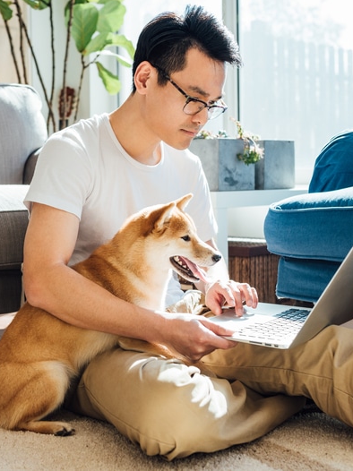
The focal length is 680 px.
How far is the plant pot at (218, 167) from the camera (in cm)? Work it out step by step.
Opposite edges: (191, 142), (254, 188)
Real size ≈ 32.2 cm
Size in the image = √((254 - 191)² + (188 - 142)²) = 78 px
Depth = focal length · real size / size in the image = 680 · 32.2 / 78 = 280.7 cm
